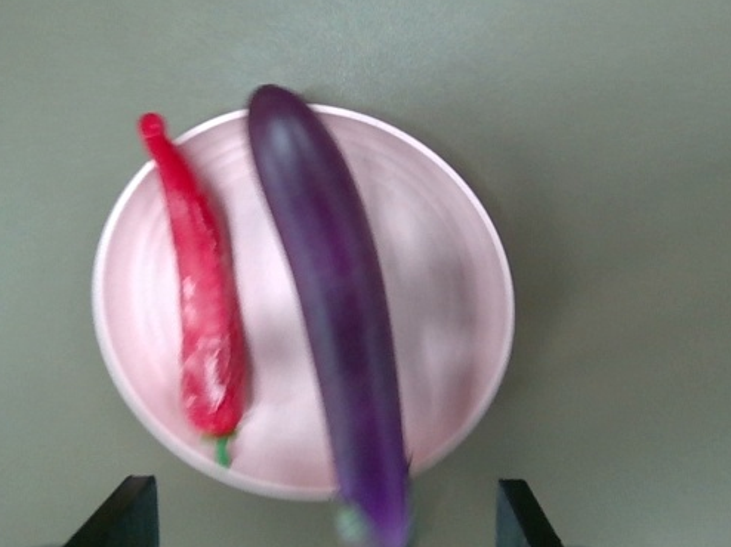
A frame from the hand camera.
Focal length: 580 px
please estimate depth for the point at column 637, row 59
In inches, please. I'd say 9.9 in.
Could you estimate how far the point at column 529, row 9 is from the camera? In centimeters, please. That's 24.8 cm.
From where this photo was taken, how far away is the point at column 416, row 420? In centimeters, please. Maybe 29.7 cm.
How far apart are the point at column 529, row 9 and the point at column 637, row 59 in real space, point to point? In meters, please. Somewhere around 0.053 m.
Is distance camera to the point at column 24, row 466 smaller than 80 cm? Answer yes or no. Yes
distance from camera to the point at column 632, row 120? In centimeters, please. Maybe 26.0 cm.
